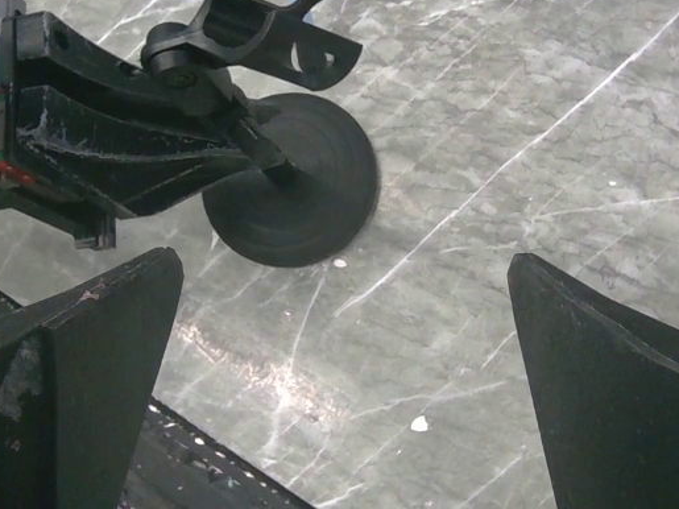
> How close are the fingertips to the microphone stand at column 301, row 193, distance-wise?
21.8 cm
